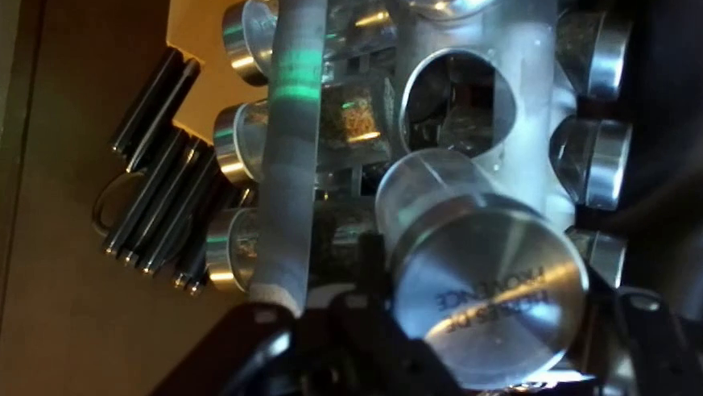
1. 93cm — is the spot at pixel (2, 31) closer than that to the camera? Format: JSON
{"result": true}
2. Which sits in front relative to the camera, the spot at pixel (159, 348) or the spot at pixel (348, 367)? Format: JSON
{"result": "spot at pixel (348, 367)"}
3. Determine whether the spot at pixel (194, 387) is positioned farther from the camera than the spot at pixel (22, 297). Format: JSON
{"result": false}
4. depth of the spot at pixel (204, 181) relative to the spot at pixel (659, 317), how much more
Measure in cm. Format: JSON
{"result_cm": 39.1}
